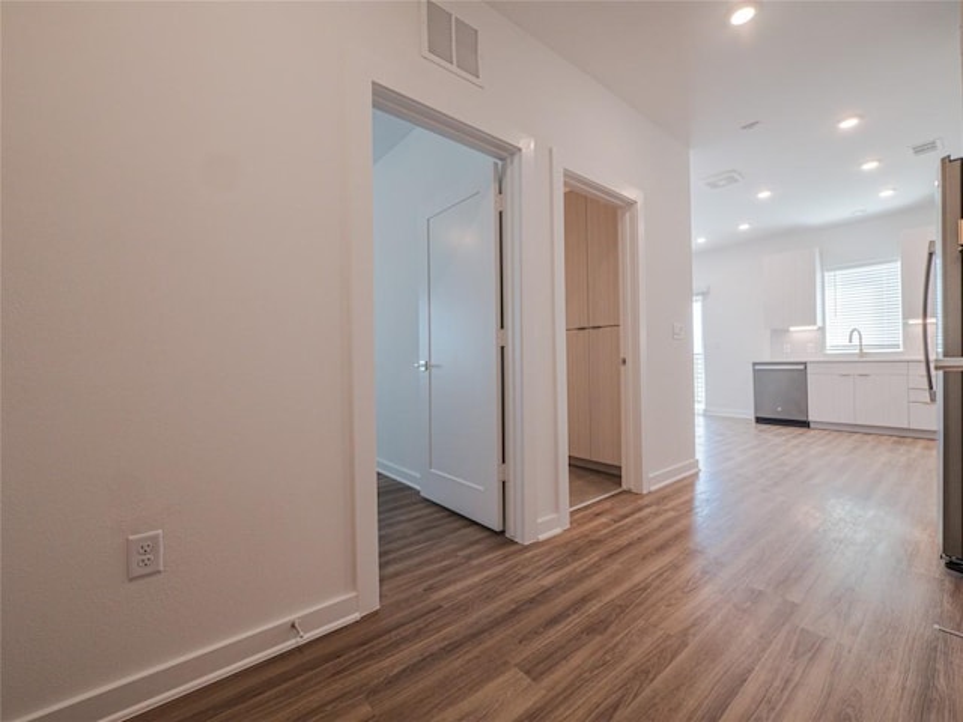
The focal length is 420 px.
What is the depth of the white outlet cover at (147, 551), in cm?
119.8
